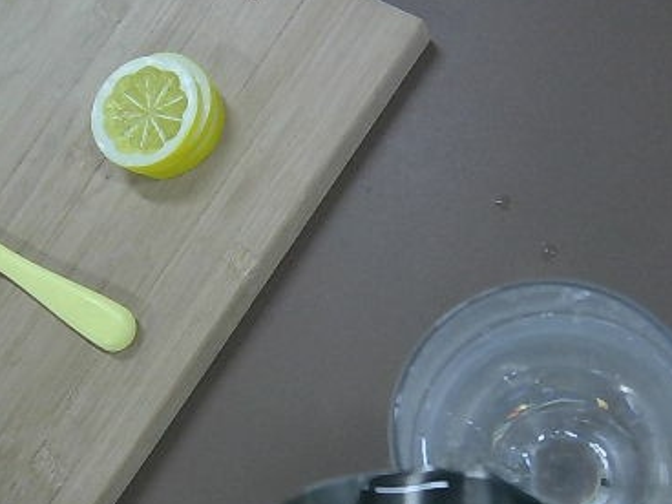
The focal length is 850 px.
The 3D distance between the surface at column 83, row 378 and the surface at column 267, row 371 comes to 0.090m.
The distance separating the surface at column 437, row 313 and the surface at column 645, row 112 is roughly 0.128m.
The vector from the surface at column 366, row 439 to the surface at column 296, row 165 has a length of 0.134m.
Measured from the camera, the surface at column 366, row 439 is 0.373m away.
The distance between the lens and the surface at column 83, row 378 is 0.407m.
